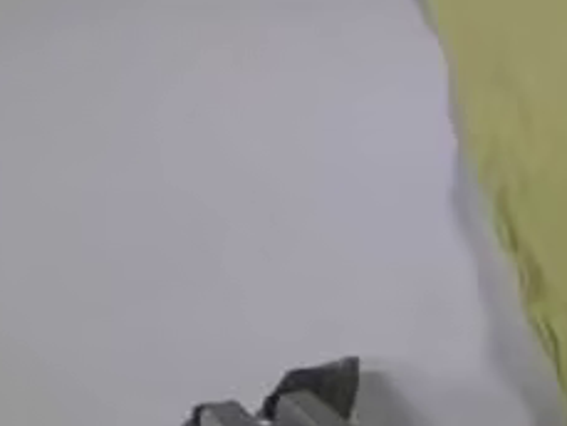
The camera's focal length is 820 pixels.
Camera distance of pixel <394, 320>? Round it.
about 26 centimeters
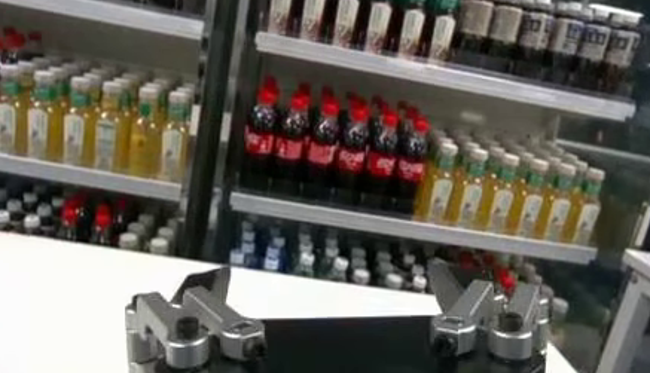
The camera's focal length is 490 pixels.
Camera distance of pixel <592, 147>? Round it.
about 127 centimeters
